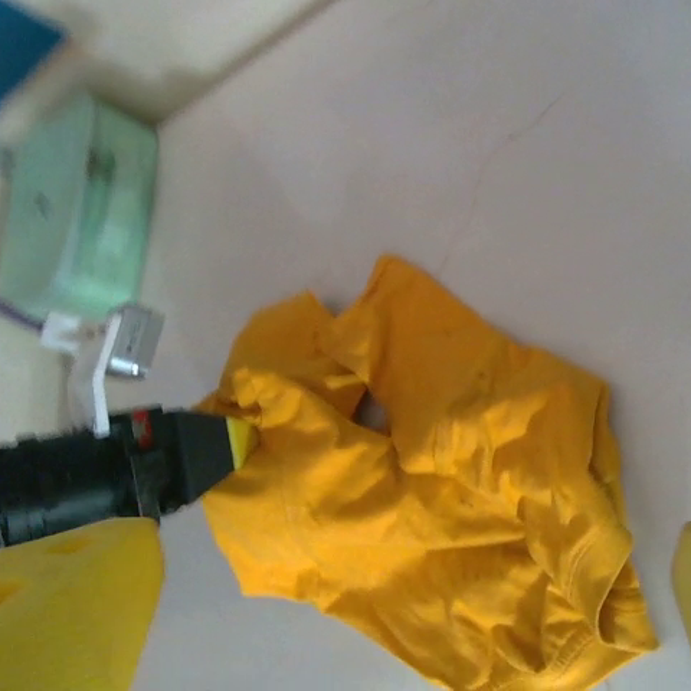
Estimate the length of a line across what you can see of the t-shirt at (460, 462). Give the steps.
Real size ≈ 22.8 cm
Edge pixels: (370, 636), (523, 344)
Size in pixels = √((523 - 370)² + (636 - 344)²) = 330 px
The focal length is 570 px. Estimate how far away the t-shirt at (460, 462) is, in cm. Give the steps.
Distance = focal length × real size / size in pixels = 570 × 22.8 / 330 = 39.4 cm
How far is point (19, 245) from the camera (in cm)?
69.9
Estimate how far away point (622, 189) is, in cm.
35.3
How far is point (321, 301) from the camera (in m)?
0.493
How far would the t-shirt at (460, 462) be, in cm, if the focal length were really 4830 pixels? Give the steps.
Distance = focal length × real size / size in pixels = 4830 × 22.8 / 330 = 333.7 cm
